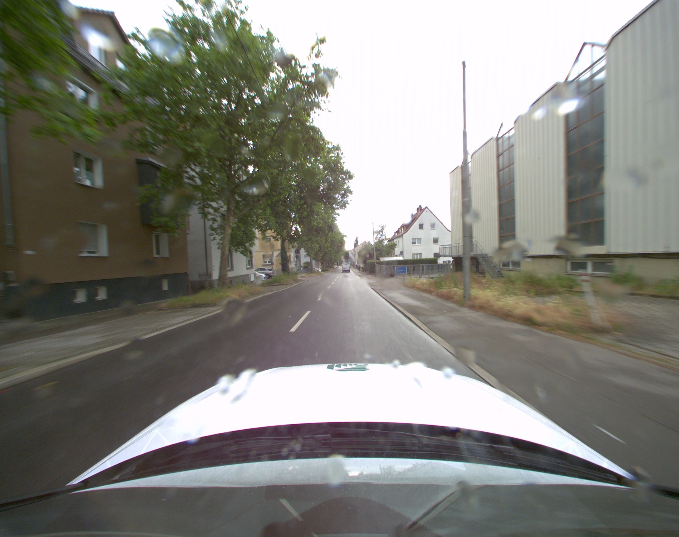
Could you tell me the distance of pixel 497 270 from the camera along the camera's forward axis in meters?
19.0

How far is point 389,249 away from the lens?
47.2 meters

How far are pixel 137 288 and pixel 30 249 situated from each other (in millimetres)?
5115

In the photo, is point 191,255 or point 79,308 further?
point 191,255

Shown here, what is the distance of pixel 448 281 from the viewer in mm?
11685

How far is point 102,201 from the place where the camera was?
12052 millimetres

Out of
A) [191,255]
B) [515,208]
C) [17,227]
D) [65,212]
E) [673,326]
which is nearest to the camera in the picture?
[673,326]

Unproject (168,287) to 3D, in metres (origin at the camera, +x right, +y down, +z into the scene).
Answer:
(-11.38, 1.32, 16.48)

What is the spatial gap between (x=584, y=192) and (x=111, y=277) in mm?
23396

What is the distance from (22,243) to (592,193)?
76.7ft

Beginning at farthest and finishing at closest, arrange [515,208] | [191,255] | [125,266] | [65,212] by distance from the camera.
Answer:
[191,255] → [515,208] → [125,266] → [65,212]

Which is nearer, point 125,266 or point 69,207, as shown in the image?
point 69,207

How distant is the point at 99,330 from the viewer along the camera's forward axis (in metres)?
6.90

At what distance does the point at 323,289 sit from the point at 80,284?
12.3m

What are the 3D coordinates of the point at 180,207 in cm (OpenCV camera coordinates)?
(-692, -250, 1075)

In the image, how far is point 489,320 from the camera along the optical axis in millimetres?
6384

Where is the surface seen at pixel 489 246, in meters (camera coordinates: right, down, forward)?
(11.73, -1.68, 20.56)

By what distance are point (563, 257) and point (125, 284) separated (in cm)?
2322

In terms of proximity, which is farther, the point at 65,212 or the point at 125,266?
the point at 125,266

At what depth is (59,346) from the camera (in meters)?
5.30

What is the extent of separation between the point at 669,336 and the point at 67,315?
1816 cm

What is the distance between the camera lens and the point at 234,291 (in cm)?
1266

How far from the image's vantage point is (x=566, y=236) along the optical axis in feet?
43.8
